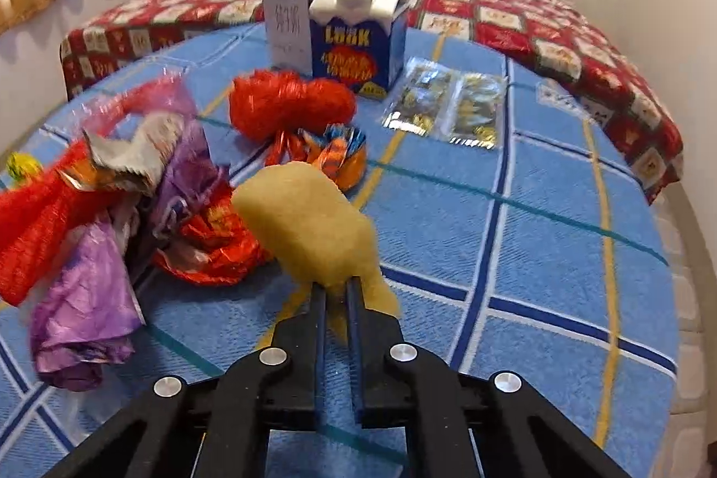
- Hey, how wide's the yellow sponge block in inches? Number only.
= 1.4
- Estimate the physical length of the yellow sponge block from the picture. Give it in inches. Number only.
= 3.1
- Where along the depth axis is the yellow sponge block, counting from the camera in inches? Number only.
= 4.7
